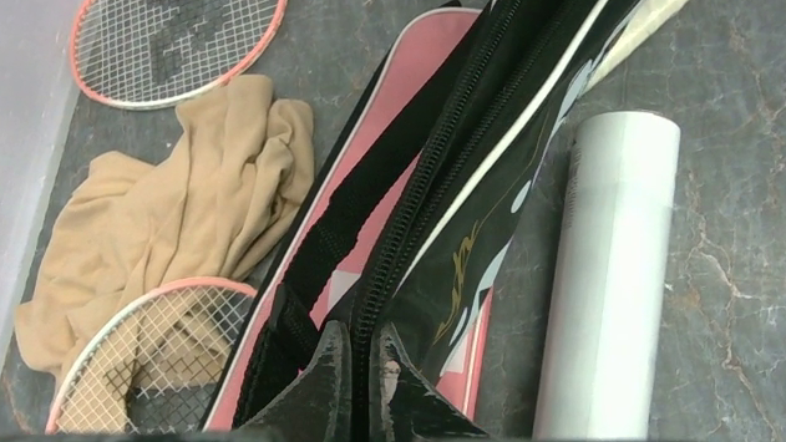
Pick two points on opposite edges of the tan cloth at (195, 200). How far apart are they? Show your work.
Physical size ~ 30.1 cm
Opposite edges: (15, 316), (311, 127)
Size in the image = sqrt((311 - 15)**2 + (316 - 127)**2) = 351 px
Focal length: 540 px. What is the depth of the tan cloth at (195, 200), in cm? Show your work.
Distance = focal length * physical size / size in the image = 540 * 30.1 / 351 = 46.3 cm
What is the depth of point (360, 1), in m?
0.474
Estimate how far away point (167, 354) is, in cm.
41.6
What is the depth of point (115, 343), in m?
0.419
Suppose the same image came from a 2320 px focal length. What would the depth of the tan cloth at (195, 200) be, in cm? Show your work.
Distance = focal length * physical size / size in the image = 2320 * 30.1 / 351 = 199.0 cm
